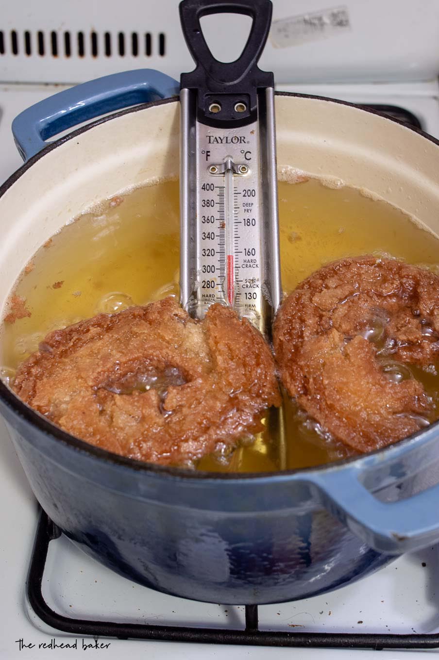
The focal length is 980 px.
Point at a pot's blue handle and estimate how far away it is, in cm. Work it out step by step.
Location: (87, 106)
Opposite edges: (13, 133), (166, 75)
Span in pixels = sqrt((166 - 13)^2 + (133 - 75)^2) = 164 px
Physical span: about 9.2 cm
Distance = focal length * physical span / span in pixels = 980 * 9.2 / 164 = 55.0 cm
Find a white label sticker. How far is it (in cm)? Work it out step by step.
Location: (310, 27)
Opposite edges: (270, 36), (348, 17)
Span in pixels = sqrt((348 - 270)^2 + (36 - 17)^2) = 80 px
Physical span: about 5.4 cm
Distance = focal length * physical span / span in pixels = 980 * 5.4 / 80 = 66.2 cm
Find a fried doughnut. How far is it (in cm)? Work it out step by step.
Location: (154, 380)
Opposite edges: (15, 380), (277, 382)
Span in pixels = sqrt((277 - 15)^2 + (382 - 380)^2) = 262 px
Physical span: about 13.1 cm
Distance = focal length * physical span / span in pixels = 980 * 13.1 / 262 = 49.0 cm
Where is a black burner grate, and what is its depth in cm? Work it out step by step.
Location: (395, 113)
Opposite edges: (360, 104), (421, 124)
Span in pixels = sqrt((421 - 360)^2 + (124 - 104)^2) = 64 px
Physical span: about 4.4 cm
Distance = focal length * physical span / span in pixels = 980 * 4.4 / 64 = 67.4 cm
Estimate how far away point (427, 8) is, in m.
0.647
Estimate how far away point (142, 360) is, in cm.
49.9
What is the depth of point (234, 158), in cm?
54.3
